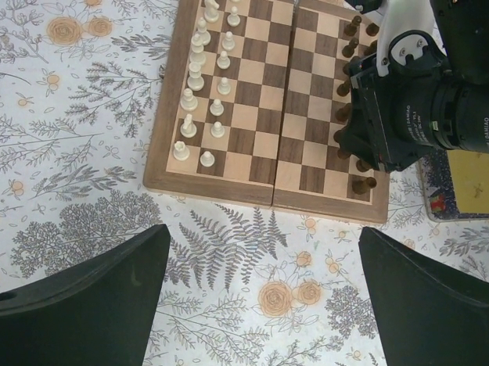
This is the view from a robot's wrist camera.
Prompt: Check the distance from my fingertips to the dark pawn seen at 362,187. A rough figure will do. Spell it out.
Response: twenty-six centimetres

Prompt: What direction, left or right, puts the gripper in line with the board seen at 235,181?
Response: left

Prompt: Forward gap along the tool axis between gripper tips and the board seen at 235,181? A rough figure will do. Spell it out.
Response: seventeen centimetres

